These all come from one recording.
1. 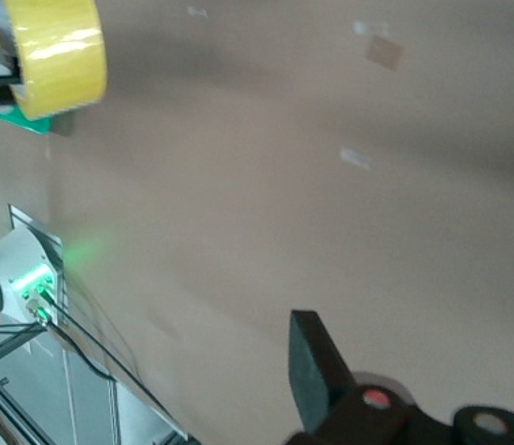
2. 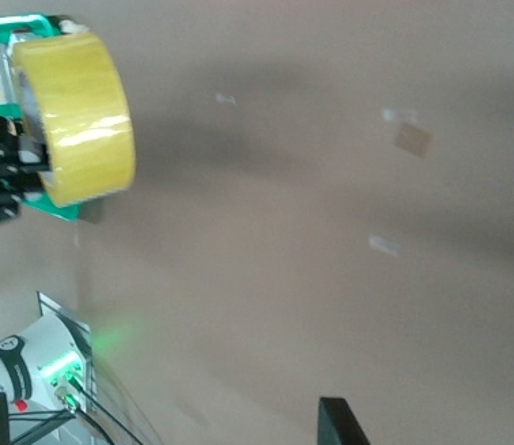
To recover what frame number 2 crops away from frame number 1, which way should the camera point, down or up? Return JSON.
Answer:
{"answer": "down"}
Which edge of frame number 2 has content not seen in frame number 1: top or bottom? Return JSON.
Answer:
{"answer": "top"}
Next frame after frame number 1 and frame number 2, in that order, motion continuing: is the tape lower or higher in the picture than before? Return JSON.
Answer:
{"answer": "lower"}
